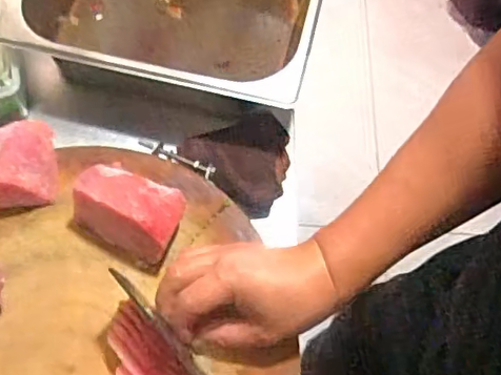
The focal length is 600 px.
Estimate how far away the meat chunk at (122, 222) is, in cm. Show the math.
Endpoints: (73, 188), (177, 230)
True span ≈ 9.8 cm
Span in pixels = sqrt((177 - 73)^2 + (230 - 188)^2) = 112 px
Distance = focal length * true span / span in pixels = 600 * 9.8 / 112 = 52.5 cm
